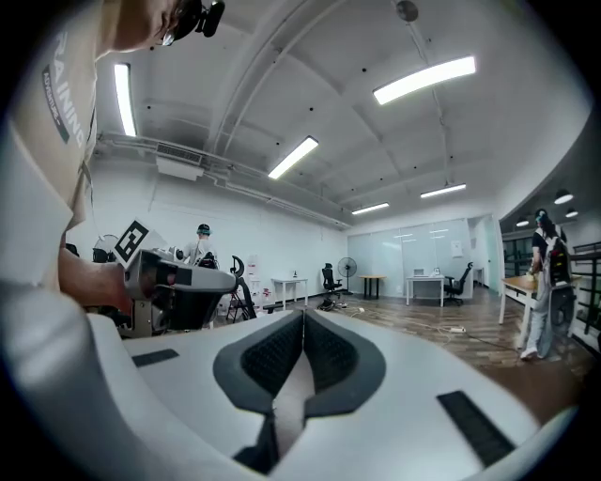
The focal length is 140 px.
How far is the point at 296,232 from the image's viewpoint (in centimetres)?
442.2

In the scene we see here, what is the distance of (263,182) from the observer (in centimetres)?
363.6

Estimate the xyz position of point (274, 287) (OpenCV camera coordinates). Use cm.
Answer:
(-78.8, 122.1, 366.6)

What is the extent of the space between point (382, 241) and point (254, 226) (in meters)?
4.273

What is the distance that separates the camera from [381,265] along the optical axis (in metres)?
4.586

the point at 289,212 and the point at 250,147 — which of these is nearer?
the point at 250,147

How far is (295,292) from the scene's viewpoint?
4130mm

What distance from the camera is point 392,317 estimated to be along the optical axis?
2515mm

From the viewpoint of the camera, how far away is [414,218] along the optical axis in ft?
12.920

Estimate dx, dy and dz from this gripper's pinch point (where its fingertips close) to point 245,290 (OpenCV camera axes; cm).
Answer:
(-42.8, 30.7, 87.7)

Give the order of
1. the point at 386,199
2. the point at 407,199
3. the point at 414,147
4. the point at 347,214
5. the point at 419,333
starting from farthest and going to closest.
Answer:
the point at 347,214
the point at 386,199
the point at 407,199
the point at 414,147
the point at 419,333

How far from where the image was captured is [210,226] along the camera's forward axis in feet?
9.459

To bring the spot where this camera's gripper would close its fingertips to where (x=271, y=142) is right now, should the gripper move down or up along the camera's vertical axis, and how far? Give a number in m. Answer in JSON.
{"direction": "up", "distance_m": 2.220}

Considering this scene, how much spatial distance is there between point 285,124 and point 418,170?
12.032ft

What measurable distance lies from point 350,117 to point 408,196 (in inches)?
136.78

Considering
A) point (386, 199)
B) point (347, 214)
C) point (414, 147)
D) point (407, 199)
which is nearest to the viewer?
point (414, 147)

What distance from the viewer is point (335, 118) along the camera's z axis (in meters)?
2.138

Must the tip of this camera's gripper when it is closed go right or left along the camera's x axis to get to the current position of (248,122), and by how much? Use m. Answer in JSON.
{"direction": "left", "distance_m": 1.041}

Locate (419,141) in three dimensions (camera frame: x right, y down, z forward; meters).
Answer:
(2.562, -2.252, 2.236)

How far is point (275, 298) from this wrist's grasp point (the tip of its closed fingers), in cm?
388.1

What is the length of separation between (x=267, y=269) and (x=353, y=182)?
12.239ft

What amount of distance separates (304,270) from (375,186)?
138.52 inches

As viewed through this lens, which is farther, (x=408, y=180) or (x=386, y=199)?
(x=386, y=199)

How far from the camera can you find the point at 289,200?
4158mm

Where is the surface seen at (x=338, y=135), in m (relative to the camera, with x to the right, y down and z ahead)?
(0.730, -2.267, 2.560)

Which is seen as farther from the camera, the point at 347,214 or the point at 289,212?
the point at 347,214

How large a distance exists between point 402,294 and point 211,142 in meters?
6.392
